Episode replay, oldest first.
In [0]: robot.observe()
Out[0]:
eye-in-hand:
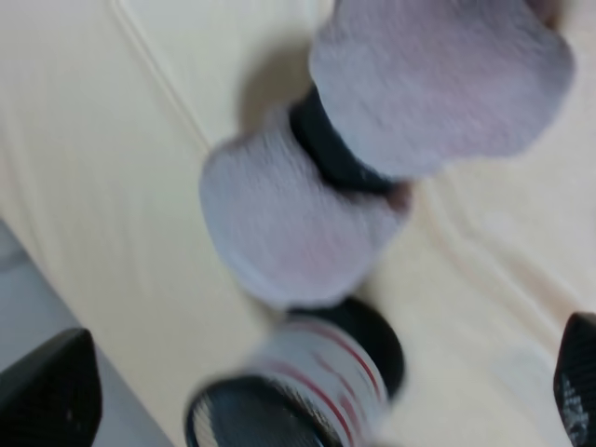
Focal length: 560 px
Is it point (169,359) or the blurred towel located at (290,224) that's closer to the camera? blurred towel located at (290,224)
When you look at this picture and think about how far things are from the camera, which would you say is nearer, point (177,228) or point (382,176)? point (382,176)
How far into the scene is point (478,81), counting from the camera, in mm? 187
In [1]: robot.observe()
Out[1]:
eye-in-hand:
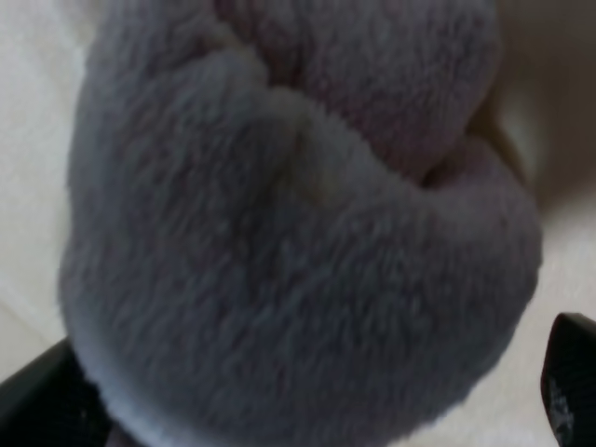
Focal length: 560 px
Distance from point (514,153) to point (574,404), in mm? 67
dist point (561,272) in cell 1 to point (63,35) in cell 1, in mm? 168
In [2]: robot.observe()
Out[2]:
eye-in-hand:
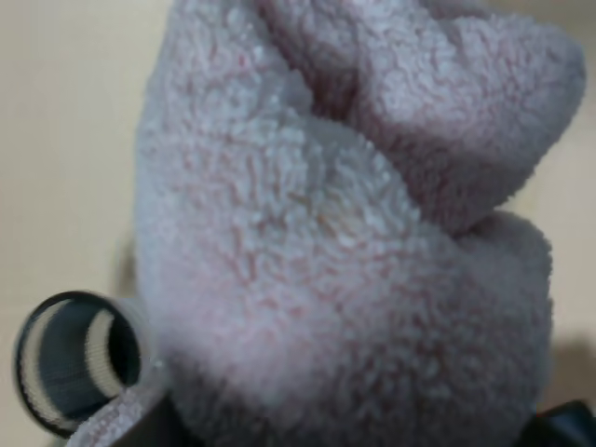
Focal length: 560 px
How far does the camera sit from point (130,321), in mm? 361
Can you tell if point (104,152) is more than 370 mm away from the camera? Yes
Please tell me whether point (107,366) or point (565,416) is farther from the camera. point (107,366)
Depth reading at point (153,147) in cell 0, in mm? 381
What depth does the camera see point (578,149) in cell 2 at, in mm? 372
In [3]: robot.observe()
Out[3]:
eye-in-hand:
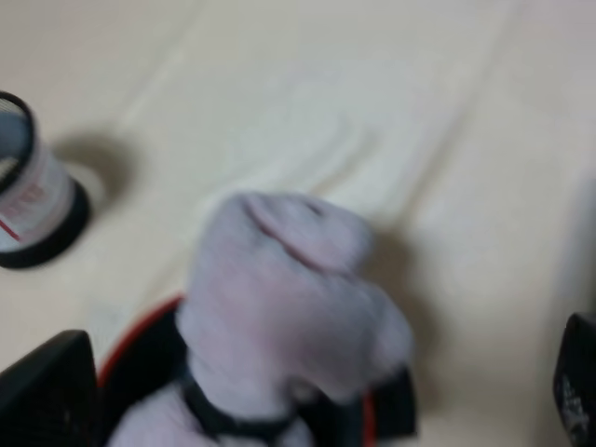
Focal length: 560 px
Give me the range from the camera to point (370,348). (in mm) 245
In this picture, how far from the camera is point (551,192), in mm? 418
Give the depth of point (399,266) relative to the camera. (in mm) 400
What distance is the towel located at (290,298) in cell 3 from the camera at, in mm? 228
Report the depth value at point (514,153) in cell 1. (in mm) 147
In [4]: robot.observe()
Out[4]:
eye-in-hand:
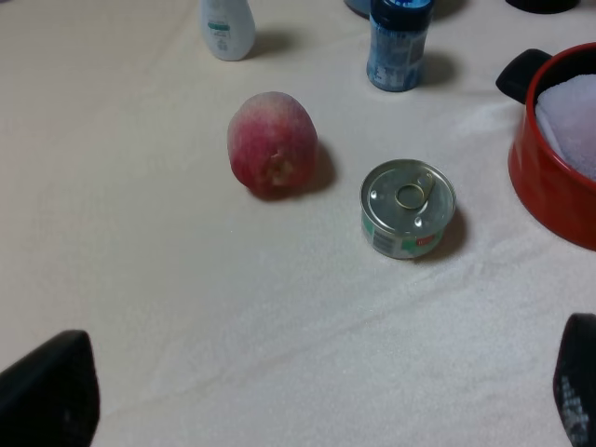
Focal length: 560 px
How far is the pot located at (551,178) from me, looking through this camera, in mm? 390
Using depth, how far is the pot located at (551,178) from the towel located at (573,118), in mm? 42
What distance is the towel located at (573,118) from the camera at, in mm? 381
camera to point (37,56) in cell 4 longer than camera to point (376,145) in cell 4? Yes
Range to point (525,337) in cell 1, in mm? 172
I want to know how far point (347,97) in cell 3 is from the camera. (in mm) 481
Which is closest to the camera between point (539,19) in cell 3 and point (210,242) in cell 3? point (210,242) in cell 3
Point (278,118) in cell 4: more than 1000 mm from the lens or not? No
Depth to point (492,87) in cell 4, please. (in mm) 502
